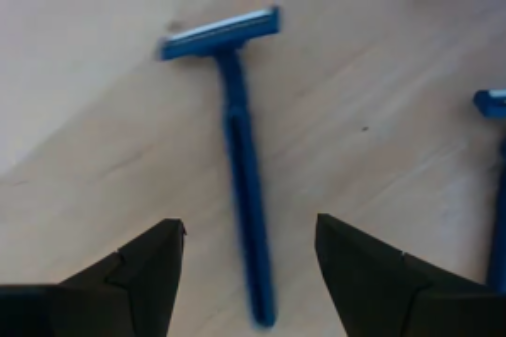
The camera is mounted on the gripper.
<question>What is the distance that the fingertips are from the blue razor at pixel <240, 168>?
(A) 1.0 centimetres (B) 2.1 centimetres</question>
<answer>(B) 2.1 centimetres</answer>
